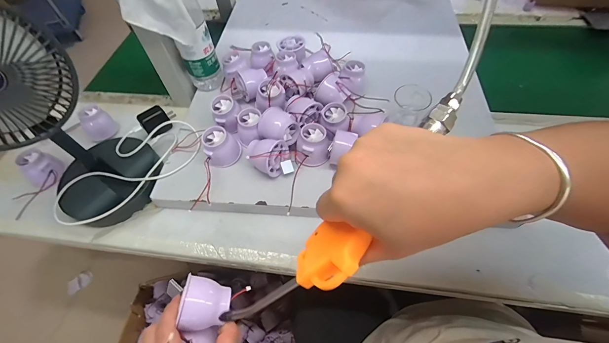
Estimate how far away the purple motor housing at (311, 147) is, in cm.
46.7
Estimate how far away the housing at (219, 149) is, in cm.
47.8
